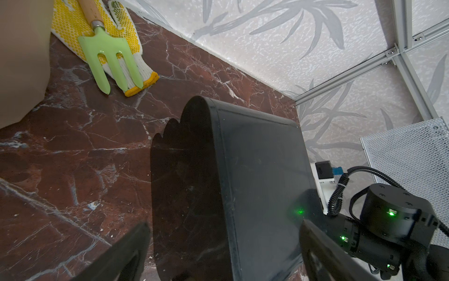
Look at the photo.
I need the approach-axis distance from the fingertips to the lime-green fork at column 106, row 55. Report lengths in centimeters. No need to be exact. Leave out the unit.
23
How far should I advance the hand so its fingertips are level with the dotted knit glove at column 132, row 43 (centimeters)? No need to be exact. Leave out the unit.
29
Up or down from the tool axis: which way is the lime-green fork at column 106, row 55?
up
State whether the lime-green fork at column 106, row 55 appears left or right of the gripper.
left
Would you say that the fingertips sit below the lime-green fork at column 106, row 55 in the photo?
yes
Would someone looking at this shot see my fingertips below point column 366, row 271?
no
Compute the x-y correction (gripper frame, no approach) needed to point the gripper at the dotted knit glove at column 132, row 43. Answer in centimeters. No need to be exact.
left 18, then up 11
